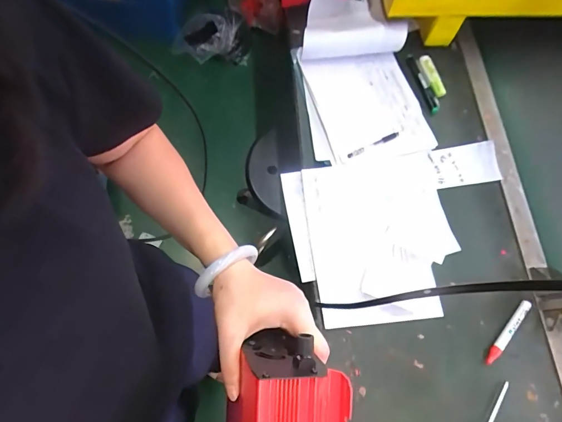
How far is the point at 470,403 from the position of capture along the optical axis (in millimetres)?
572

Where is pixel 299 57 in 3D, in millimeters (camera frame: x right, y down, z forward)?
(40, -329, 774)

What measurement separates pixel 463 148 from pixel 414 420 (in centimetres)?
50.6

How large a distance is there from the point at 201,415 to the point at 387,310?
71.6 cm

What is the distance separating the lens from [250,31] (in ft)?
4.720

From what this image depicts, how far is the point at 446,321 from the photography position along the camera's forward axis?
619 mm

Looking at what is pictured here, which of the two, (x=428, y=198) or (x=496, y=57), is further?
(x=496, y=57)

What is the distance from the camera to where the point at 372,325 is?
61.5 centimetres

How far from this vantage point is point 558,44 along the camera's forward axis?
0.747 meters

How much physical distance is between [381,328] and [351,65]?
0.533 meters

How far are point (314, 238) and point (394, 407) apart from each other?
30.2cm

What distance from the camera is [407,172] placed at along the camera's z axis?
28.15 inches

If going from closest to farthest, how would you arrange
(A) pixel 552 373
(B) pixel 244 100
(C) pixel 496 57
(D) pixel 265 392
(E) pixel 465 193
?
1. (D) pixel 265 392
2. (A) pixel 552 373
3. (E) pixel 465 193
4. (C) pixel 496 57
5. (B) pixel 244 100

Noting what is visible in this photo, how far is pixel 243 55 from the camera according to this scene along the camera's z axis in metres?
1.485

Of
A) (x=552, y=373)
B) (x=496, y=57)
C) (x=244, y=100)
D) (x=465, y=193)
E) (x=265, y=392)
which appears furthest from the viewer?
(x=244, y=100)

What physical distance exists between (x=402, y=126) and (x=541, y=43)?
0.347m

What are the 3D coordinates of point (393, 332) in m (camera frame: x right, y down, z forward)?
(0.192, 0.208, 0.616)

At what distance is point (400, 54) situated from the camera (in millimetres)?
791

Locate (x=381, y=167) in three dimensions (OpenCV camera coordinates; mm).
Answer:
(196, -84, 703)

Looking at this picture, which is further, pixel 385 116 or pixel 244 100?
pixel 244 100

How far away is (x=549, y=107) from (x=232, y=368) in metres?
0.892

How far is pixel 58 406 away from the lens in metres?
0.224
